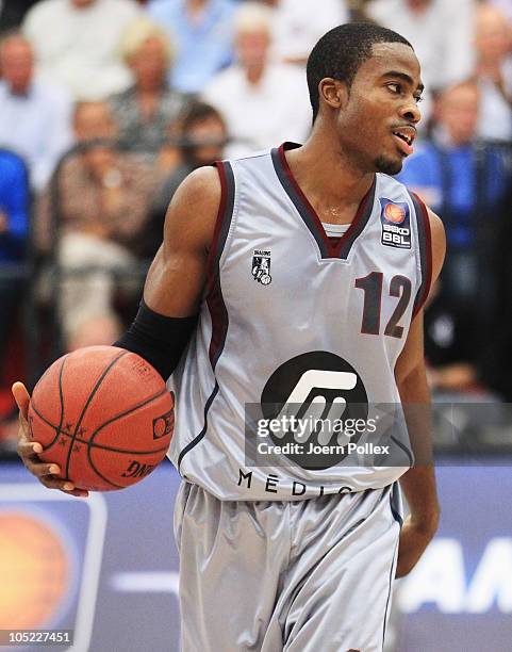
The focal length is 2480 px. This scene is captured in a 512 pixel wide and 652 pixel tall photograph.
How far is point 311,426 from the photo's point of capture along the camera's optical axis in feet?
21.4

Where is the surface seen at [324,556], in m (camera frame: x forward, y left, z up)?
(6.38, -0.18, -0.59)

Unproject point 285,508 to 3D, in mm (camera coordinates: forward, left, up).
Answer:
(6477, -78, -476)

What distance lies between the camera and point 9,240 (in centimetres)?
1328

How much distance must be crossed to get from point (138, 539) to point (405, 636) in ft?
3.65

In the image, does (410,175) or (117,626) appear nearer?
(117,626)

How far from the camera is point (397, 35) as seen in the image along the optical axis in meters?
6.50

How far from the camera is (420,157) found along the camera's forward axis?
13.4m

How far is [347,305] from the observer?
6488mm

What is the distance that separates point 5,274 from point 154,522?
363cm

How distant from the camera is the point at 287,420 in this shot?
651 cm

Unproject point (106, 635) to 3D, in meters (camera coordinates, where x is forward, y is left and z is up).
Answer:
(8.96, 0.54, -1.12)

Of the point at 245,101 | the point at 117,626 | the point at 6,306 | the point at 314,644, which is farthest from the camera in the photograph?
the point at 245,101

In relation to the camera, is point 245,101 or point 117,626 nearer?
point 117,626

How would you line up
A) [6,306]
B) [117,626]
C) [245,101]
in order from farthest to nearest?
1. [245,101]
2. [6,306]
3. [117,626]

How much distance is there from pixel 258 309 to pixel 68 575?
295cm

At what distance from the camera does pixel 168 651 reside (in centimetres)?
892

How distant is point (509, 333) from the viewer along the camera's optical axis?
12.6 metres

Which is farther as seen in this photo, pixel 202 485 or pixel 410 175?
pixel 410 175

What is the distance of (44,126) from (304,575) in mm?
9723

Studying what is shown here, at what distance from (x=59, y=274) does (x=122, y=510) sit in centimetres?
352

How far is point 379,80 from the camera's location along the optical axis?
642 cm

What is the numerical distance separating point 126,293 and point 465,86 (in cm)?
269
